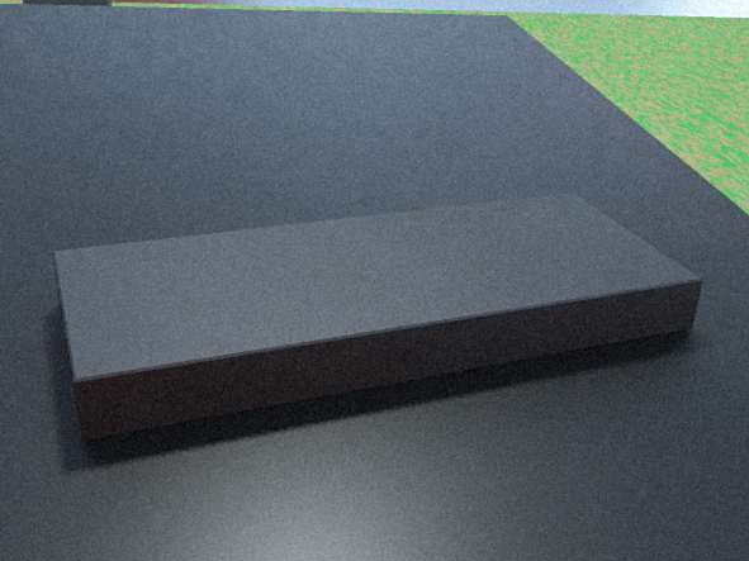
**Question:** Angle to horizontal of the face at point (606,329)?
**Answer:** 90°

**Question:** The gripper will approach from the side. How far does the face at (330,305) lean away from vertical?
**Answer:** 90°

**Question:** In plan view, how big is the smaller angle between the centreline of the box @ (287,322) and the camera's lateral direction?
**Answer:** 21°

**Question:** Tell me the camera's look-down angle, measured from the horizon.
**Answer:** 27°

